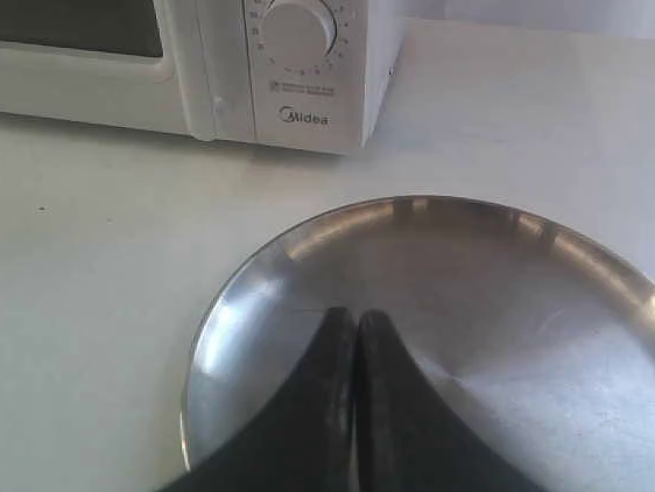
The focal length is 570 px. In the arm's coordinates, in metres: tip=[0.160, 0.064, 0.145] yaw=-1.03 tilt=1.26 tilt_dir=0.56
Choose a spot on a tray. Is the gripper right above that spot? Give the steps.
Tray: at (534, 330)
Where the gripper would land: below the picture
Gap right in the picture: about 0.089 m
Gap up in the picture: about 0.118 m
Picture right, in the arm's axes = (cos(yaw), sin(yaw)) = (cos(-1.03), sin(-1.03)) = (0.515, -0.857)
Picture up, in the arm's axes = (-sin(yaw), cos(yaw)) = (0.857, 0.515)
Move = gap right * picture right + gap up * picture up = 0.089 * (0.515, -0.857) + 0.118 * (0.857, 0.515) = (0.147, -0.016) m
Goal = tip + move = (0.160, 0.064) + (0.147, -0.016) = (0.307, 0.048) m
Distance to move = sqrt(0.147^2 + (-0.016)^2) = 0.148 m
Lined up (within 0.02 m)? 0.148 >= 0.02, so no
